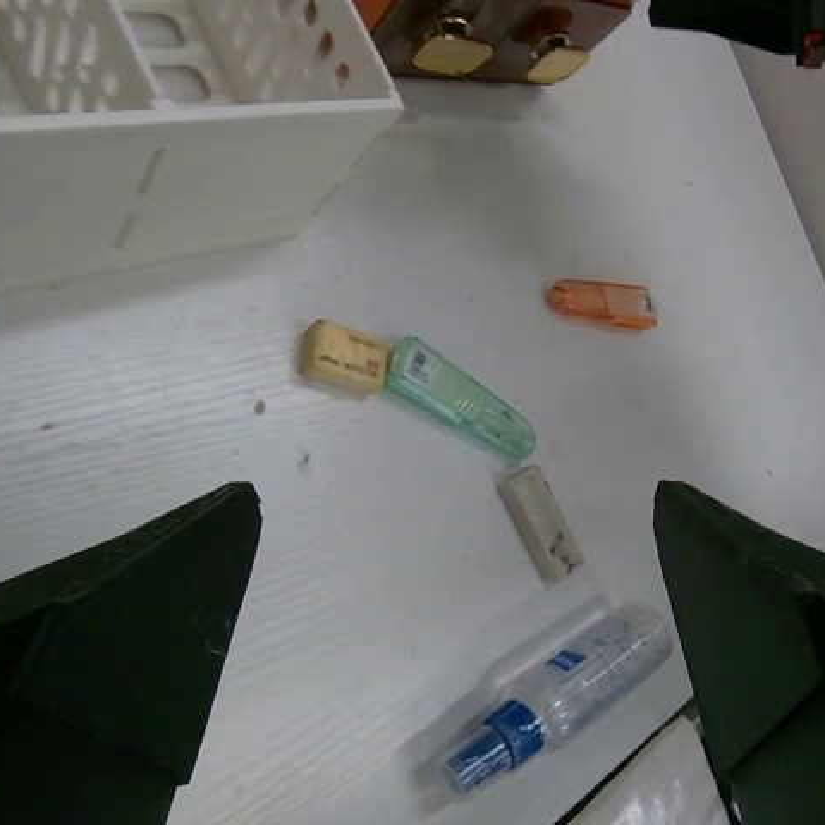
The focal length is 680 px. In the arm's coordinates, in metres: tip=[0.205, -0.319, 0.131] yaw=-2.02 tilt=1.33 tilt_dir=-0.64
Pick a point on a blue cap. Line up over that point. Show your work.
Blue cap: pixel (509, 738)
Where the gripper would land: (252, 570)
Gap right in the picture ≈ 0.101 m
Gap up in the picture ≈ -0.059 m
Picture right, in the arm's axes = (cos(yaw), sin(yaw)) = (cos(-2.02), sin(-2.02)) = (-0.434, -0.901)
Picture up, in the arm's axes = (-sin(yaw), cos(yaw)) = (0.901, -0.434)
Move = gap right * picture right + gap up * picture up = 0.101 * (-0.434, -0.901) + (-0.059) * (0.901, -0.434) = (-0.097, -0.065) m
New position = tip + move = (0.205, -0.319) + (-0.097, -0.065) = (0.108, -0.384) m
Distance to move = sqrt((-0.097)^2 + (-0.065)^2) = 0.117 m
Already lined up (within 0.02 m)? 0.117 >= 0.02, so no
